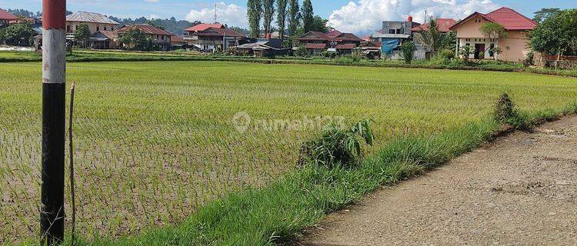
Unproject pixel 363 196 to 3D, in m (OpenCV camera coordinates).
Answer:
(0.64, 0.63, 4.91)

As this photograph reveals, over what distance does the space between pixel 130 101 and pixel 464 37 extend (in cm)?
3580

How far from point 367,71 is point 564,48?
517 inches

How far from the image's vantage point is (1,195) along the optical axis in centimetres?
496

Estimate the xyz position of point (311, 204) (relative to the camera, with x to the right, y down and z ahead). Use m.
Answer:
(0.17, 0.63, 4.41)

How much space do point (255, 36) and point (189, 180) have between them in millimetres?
75153

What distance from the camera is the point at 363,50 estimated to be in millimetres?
63594

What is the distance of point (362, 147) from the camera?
7664 millimetres

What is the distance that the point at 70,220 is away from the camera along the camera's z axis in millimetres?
4281

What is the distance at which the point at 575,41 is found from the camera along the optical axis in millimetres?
34281

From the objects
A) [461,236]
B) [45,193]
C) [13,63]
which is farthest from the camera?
[13,63]

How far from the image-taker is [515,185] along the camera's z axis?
5.52 metres

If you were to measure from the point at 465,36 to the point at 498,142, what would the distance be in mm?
37743

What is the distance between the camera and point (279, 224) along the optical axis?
3814 mm

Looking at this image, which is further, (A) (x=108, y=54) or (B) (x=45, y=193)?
(A) (x=108, y=54)

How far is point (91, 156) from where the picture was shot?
22.5 feet

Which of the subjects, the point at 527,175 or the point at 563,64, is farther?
the point at 563,64

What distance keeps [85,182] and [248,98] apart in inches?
344

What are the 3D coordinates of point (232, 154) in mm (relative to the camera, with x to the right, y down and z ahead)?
(-693, 397, 7145)

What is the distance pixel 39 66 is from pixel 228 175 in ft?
80.4

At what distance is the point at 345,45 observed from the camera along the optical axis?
72.9m

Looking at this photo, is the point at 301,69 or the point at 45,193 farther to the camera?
the point at 301,69

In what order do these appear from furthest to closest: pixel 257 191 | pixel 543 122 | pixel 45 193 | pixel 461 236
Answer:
1. pixel 543 122
2. pixel 257 191
3. pixel 461 236
4. pixel 45 193
